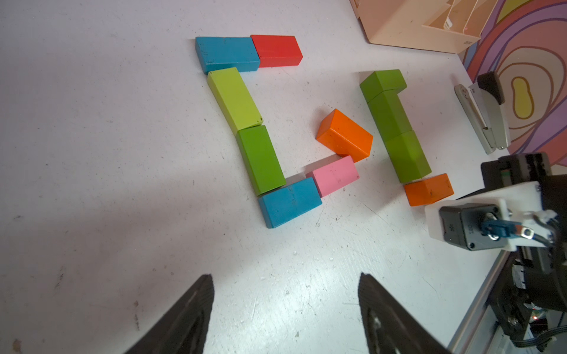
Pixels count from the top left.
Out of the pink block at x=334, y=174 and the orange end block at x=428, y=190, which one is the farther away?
The orange end block.
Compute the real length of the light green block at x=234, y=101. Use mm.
61 mm.
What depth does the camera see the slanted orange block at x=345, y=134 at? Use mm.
223 mm.
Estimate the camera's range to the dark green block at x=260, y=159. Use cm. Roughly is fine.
19 cm.
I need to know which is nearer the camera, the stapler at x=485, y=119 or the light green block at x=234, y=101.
The light green block.
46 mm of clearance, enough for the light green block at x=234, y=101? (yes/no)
Yes.
